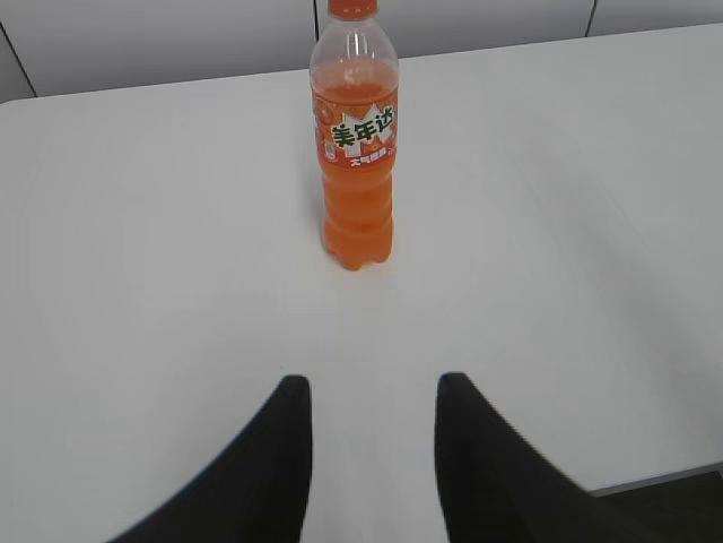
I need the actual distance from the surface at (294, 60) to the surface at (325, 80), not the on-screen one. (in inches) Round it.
I'd say 18 inches.

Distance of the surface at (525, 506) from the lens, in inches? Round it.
About 3 inches from the camera.

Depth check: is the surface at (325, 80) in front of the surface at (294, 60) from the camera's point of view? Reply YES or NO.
YES

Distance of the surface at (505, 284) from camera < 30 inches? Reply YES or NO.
YES

